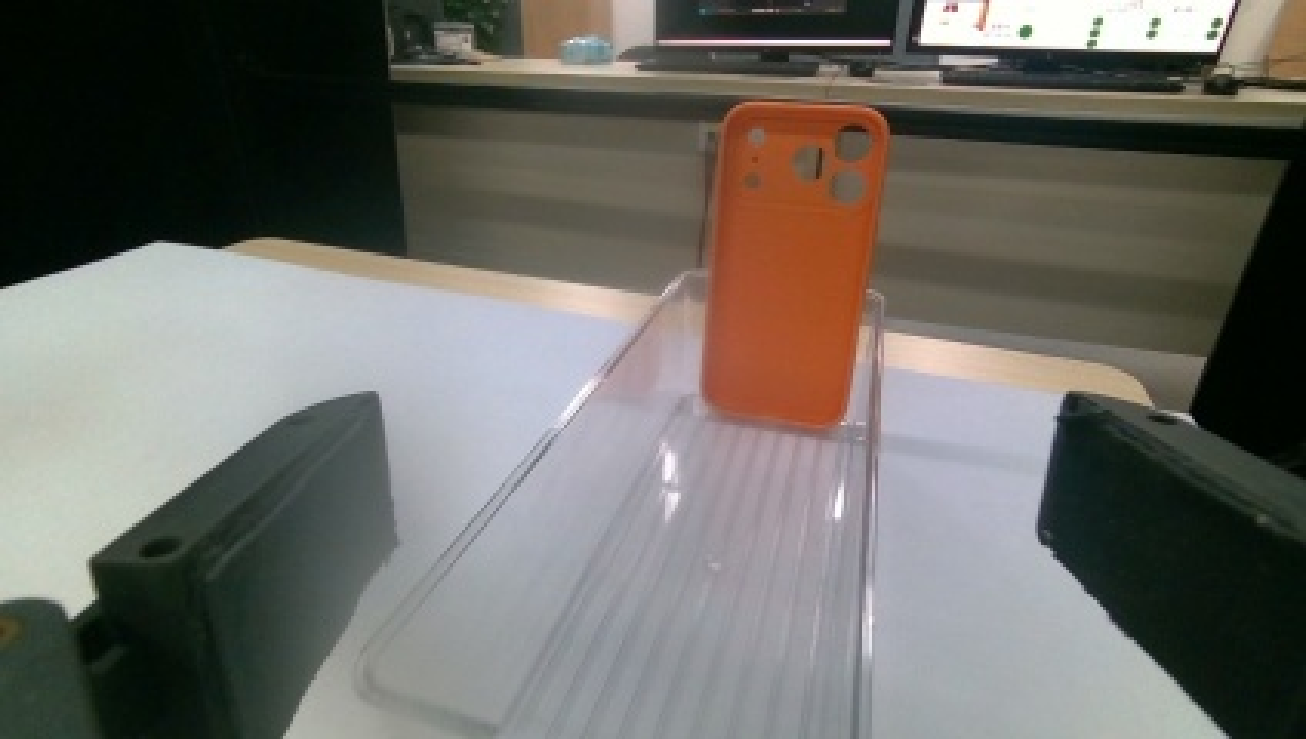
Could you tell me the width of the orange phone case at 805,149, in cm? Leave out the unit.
7.4
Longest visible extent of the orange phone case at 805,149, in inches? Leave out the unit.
6.0
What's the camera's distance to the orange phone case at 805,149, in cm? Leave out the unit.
30.5
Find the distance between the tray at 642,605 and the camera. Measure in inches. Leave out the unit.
9.5
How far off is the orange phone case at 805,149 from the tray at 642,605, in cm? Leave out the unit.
20.9
